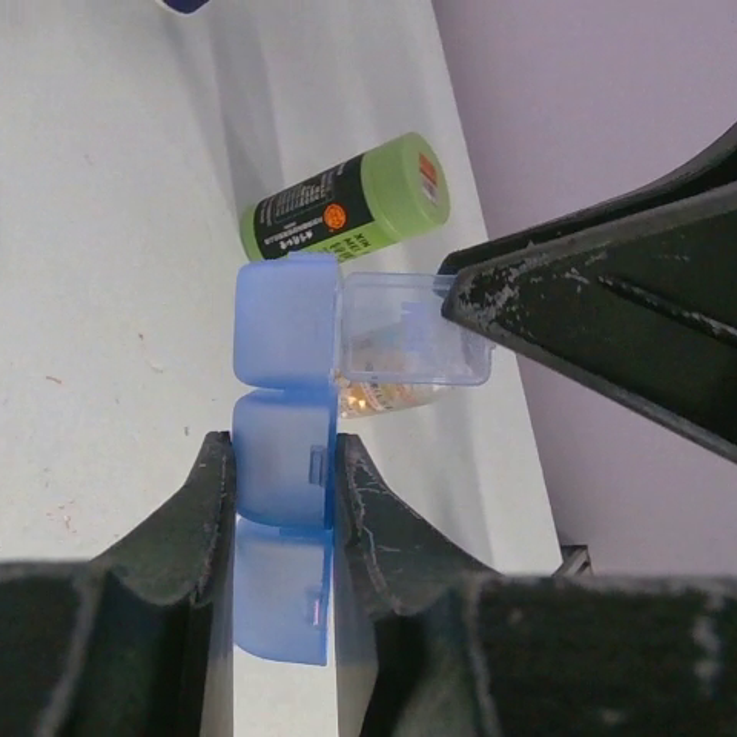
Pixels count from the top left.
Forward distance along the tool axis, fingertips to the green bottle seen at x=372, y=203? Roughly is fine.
19 cm
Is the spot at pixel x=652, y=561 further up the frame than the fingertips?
No
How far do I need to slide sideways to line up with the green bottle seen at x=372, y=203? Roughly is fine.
Right by 4 cm
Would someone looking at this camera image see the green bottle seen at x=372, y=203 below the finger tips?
No
